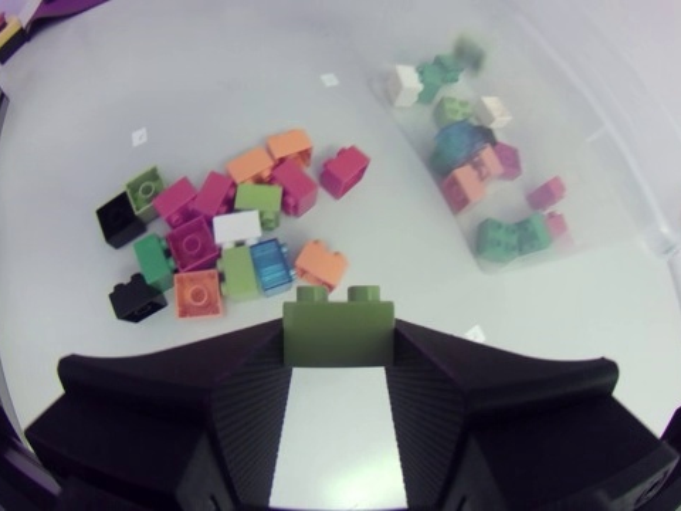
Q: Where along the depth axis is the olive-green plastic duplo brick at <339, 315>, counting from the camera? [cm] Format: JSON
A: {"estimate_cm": 9.2}
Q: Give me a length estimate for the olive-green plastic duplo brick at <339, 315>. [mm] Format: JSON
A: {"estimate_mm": 33}
